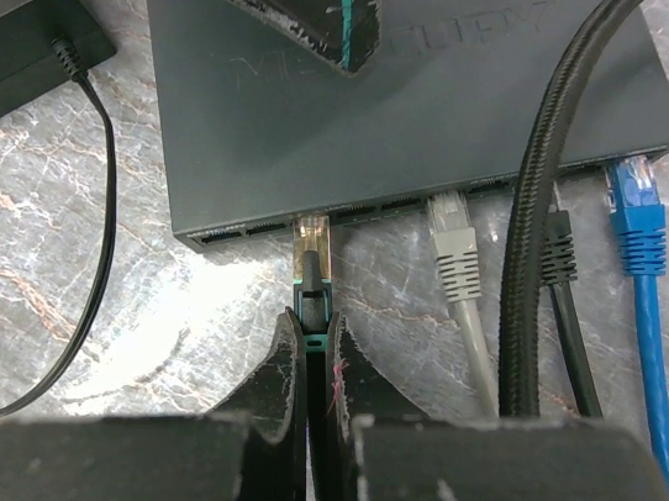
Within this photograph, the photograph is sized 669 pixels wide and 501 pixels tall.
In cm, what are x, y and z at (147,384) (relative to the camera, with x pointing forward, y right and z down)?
(16.1, -6.3, 4.5)

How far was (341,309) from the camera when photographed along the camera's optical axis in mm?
164

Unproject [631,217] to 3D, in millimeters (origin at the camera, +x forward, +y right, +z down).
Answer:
(151, 92, -10)

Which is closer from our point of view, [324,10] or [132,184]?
[324,10]

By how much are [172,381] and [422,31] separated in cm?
14.2

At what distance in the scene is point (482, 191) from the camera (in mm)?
159

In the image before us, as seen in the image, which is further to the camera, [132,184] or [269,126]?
[132,184]

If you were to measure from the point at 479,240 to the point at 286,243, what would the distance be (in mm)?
67

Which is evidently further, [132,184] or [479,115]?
[132,184]

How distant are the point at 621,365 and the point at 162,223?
0.164 metres

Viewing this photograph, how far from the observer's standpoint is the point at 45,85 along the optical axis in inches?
7.07

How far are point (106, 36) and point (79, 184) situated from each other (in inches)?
2.20

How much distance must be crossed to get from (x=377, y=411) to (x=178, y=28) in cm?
14.1

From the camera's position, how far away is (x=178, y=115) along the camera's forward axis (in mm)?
153

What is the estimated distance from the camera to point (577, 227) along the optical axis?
168 mm

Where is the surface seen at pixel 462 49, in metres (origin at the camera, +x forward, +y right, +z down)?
(0.155, 0.041, -0.064)

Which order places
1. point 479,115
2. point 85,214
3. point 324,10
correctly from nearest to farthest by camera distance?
point 324,10 < point 479,115 < point 85,214

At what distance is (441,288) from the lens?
0.164 meters

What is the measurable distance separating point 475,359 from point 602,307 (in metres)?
0.050

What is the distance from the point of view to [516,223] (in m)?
0.095

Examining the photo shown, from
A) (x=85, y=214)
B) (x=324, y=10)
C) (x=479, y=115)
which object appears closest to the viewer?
(x=324, y=10)

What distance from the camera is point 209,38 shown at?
158 millimetres

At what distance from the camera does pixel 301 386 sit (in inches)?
3.68
